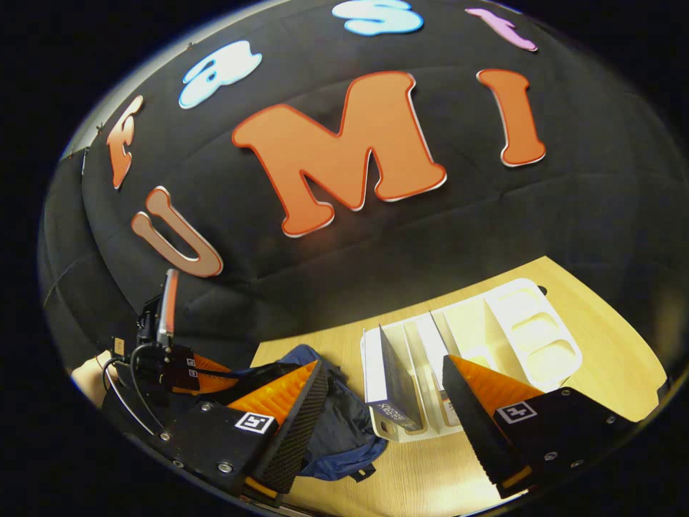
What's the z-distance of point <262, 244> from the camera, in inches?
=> 19.6 in
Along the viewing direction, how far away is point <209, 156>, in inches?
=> 14.5 in
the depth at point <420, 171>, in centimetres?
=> 40.3 cm
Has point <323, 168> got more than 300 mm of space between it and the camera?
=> Yes
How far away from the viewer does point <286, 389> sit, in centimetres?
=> 10.6 cm
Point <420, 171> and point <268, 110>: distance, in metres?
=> 0.324 m
